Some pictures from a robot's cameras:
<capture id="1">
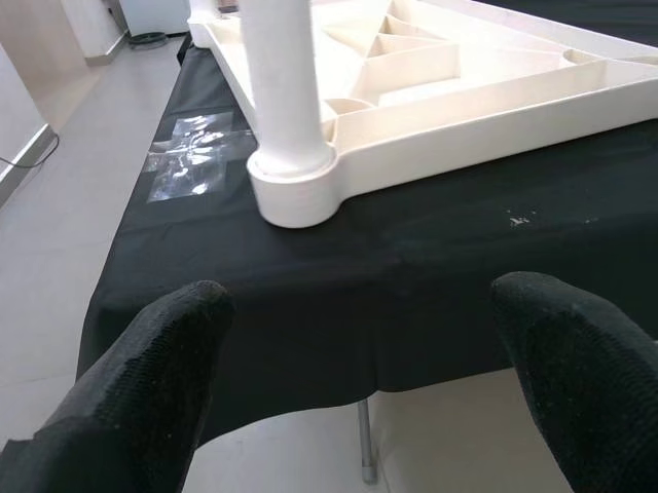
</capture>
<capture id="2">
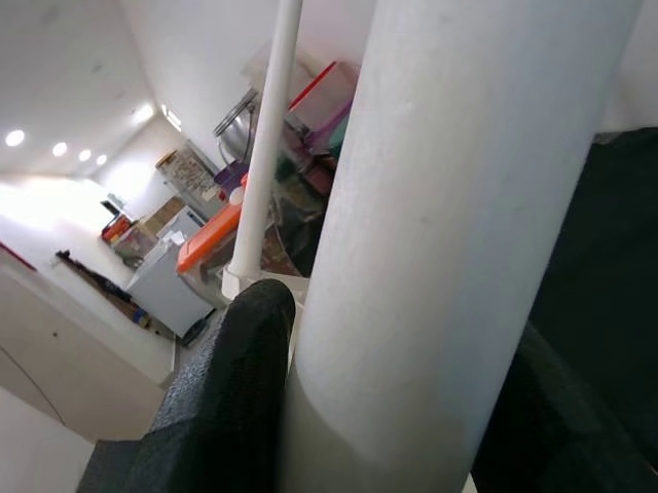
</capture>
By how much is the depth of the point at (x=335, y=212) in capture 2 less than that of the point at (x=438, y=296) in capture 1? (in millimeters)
148 millimetres
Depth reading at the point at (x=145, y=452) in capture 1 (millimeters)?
62 millimetres
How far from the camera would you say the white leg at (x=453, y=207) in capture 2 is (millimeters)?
57 millimetres
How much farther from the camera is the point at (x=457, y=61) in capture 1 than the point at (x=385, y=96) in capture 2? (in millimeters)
335 millimetres
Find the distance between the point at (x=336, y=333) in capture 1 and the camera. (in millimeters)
216 millimetres
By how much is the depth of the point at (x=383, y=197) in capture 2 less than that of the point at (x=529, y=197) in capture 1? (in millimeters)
177 millimetres
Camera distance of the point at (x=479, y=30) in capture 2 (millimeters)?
57 millimetres
